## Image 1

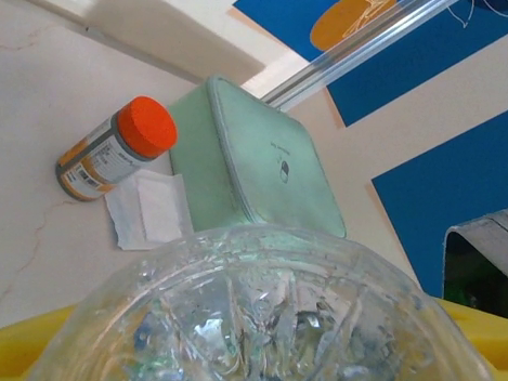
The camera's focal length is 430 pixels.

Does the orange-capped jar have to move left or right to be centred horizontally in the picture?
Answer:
right
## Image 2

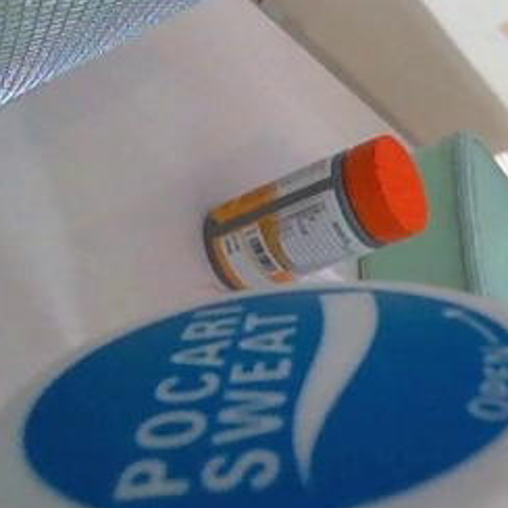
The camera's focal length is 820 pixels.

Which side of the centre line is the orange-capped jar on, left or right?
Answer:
right
